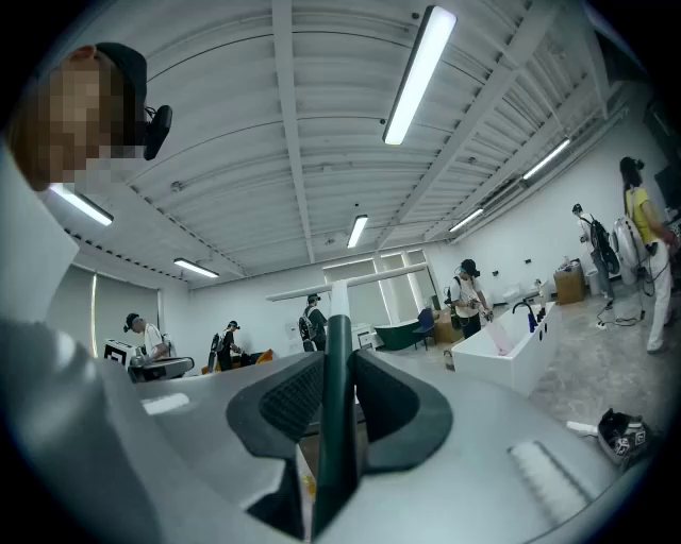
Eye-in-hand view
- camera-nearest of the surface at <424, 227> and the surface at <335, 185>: the surface at <335, 185>
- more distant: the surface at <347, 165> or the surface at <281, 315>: the surface at <281, 315>
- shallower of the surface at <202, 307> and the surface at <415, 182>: the surface at <415, 182>
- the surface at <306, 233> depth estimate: 9 feet
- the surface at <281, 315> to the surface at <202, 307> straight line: 8 feet
